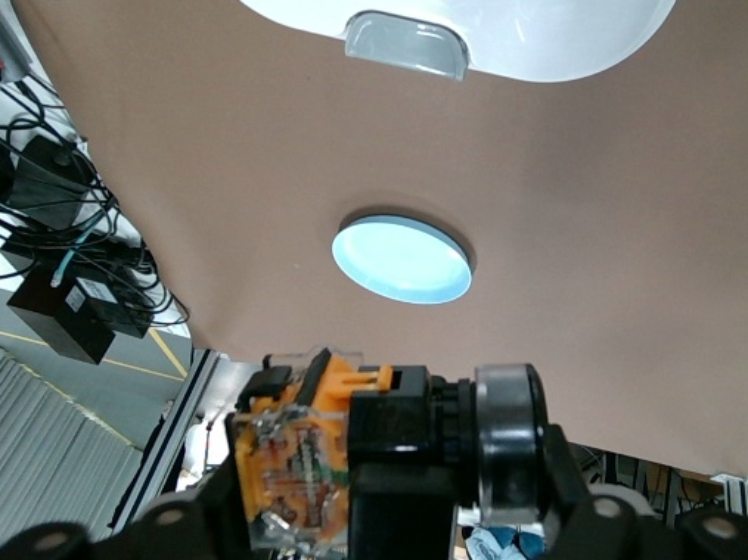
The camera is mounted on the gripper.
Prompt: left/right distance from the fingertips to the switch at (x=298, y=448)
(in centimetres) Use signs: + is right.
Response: -2.0

